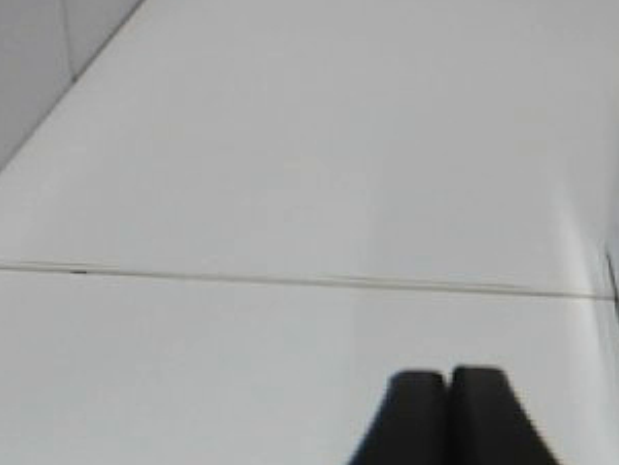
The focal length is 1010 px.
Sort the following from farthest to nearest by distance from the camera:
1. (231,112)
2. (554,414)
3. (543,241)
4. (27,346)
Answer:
(231,112) > (543,241) > (27,346) > (554,414)

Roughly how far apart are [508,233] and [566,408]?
0.525ft

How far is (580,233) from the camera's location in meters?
0.62

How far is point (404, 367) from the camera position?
51.1 cm

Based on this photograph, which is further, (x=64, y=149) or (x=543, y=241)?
(x=64, y=149)

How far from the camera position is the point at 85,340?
53.4cm

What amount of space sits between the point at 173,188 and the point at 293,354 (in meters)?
0.18

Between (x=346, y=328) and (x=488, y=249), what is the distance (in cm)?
11.4

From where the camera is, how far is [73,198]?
2.128 feet

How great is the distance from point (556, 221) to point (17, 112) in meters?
0.35

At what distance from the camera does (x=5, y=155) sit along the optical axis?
0.66 metres

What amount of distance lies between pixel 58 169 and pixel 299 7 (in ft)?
1.11

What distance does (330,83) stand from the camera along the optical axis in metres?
0.80

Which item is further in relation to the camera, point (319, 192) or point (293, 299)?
point (319, 192)

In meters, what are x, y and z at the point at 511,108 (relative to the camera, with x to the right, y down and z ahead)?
(0.155, -0.096, 0.767)

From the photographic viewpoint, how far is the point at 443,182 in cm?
67.4

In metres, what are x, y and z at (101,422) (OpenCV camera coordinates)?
(-0.092, 0.085, 0.483)

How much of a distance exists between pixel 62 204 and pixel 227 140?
0.13 m

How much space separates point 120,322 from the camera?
0.55 meters

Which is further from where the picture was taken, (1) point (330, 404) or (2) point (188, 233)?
(2) point (188, 233)

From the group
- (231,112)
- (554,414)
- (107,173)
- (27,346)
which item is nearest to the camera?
(554,414)

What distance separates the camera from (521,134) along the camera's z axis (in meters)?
0.73

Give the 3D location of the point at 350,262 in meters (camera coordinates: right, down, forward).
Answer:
(0.024, 0.017, 0.592)
